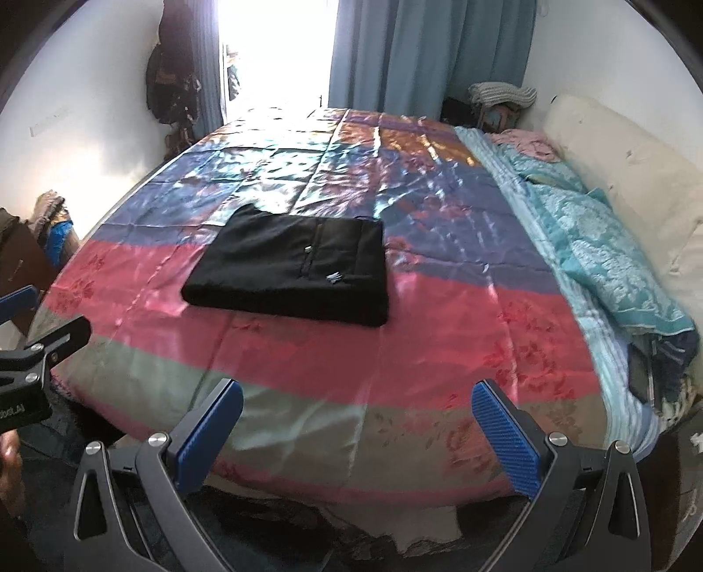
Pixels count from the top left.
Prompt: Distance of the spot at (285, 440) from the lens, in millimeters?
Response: 272 millimeters

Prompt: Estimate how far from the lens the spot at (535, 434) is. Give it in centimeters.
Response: 6.8 centimeters

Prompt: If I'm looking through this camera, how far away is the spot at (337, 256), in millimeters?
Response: 409 millimeters

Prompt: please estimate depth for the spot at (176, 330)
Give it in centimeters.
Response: 34.4 centimeters

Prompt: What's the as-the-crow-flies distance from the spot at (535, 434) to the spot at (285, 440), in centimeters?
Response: 27.1 centimeters

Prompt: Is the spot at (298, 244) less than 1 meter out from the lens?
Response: Yes

